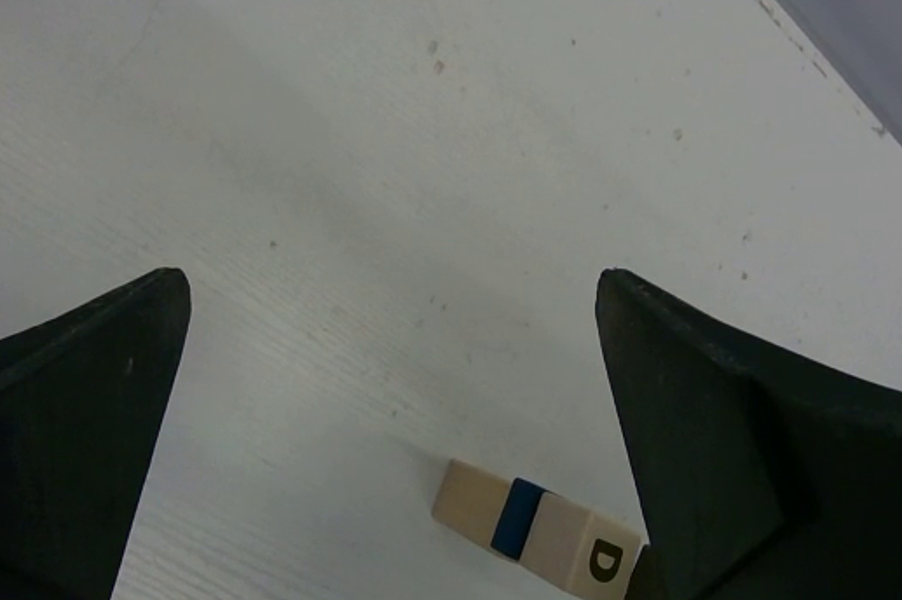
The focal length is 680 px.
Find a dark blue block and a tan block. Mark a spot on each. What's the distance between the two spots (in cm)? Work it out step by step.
Dark blue block: at (522, 504), depth ~ 29.5 cm
Tan block: at (580, 550), depth ~ 26.5 cm
Gap across the image ~ 1.9 cm
Depth gap = 29.5 - 26.5 = 3.0 cm
Straight-line distance = sqrt(gap across the image**2 + depth gap**2) = sqrt(1.9**2 + 3.0**2) = 3.6 cm
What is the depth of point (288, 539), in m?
0.309
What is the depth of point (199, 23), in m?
0.325
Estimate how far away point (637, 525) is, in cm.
40.2
